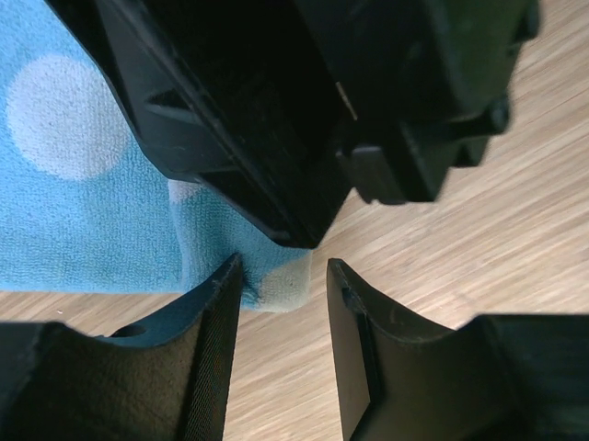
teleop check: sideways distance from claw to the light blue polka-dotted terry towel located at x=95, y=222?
Left 7.8 cm.
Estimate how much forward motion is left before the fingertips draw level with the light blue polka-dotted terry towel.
About 1.2 cm.
